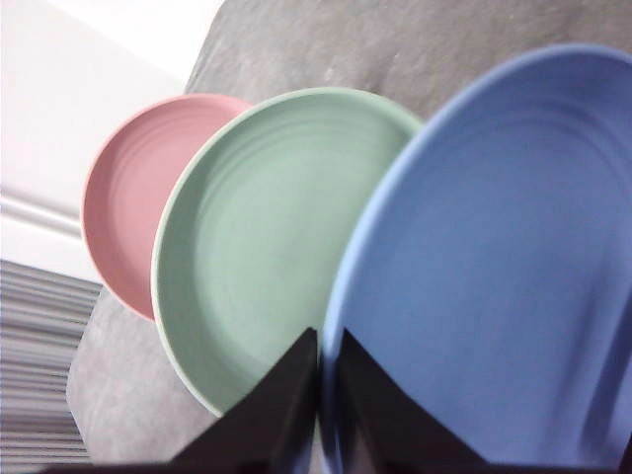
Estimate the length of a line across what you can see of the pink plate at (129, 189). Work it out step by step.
Actual size ≈ 16.3 cm
Edges: (104, 283), (189, 94)
Size in pixels = √((189 - 104)² + (283 - 94)²) = 207 px
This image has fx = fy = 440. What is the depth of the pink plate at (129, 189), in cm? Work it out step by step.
Distance from the camera = focal length × actual size / size in pixels = 440 × 16.3 / 207 = 34.6 cm
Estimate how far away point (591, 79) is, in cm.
13.9
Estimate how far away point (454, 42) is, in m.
0.38
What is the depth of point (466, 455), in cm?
6.7
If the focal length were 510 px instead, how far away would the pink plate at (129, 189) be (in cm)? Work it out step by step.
Distance from the camera = focal length × actual size / size in pixels = 510 × 16.3 / 207 = 40.2 cm
